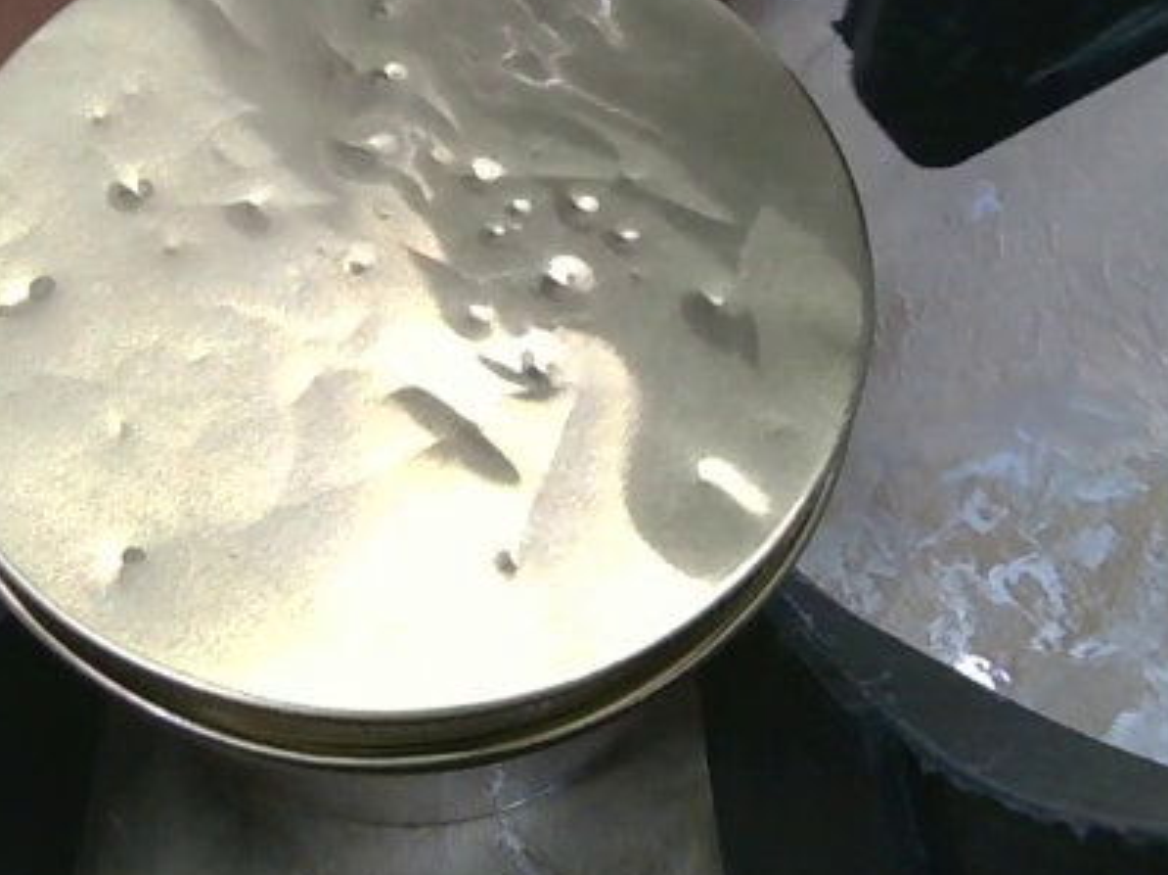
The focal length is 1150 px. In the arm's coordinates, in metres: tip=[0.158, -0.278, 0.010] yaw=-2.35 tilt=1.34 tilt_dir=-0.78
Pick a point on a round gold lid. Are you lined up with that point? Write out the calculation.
Round gold lid: pixel (385, 321)
Spot straight below the gripper: (410, 550)
Error right in the picture ≈ -0.001 m
Error up in the picture ≈ -0.002 m
Picture right, in the arm's axes = (cos(yaw), sin(yaw)) = (cos(-2.35), sin(-2.35)) = (-0.703, -0.711)
Picture up, in the arm's axes = (-sin(yaw), cos(yaw)) = (0.711, -0.703)
Move = error right * picture right + error up * picture up = -0.001 * (-0.703, -0.711) + (-0.002) * (0.711, -0.703) = (-0.001, 0.002) m
Target = tip + move = (0.158, -0.278) + (-0.001, 0.002) = (0.157, -0.276) m
Length of the move = sqrt((-0.001)^2 + 0.002^2) = 0.002 m
Lined up (within 0.02 m)? 0.002 < 0.02, so yes
